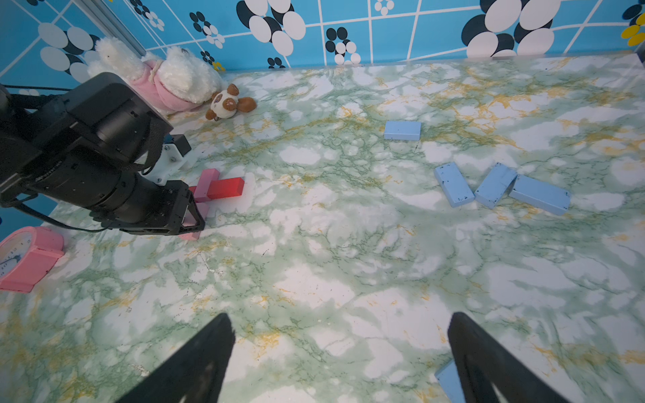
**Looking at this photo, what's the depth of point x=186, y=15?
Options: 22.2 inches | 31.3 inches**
22.2 inches

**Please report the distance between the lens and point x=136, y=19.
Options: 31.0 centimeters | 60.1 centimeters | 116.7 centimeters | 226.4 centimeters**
60.1 centimeters

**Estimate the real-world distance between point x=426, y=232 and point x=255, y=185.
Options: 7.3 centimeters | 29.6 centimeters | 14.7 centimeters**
29.6 centimeters

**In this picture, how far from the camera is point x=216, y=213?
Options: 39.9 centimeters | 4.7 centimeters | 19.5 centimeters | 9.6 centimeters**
39.9 centimeters

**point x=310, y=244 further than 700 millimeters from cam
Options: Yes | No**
No

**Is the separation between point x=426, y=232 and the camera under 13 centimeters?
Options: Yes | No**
No

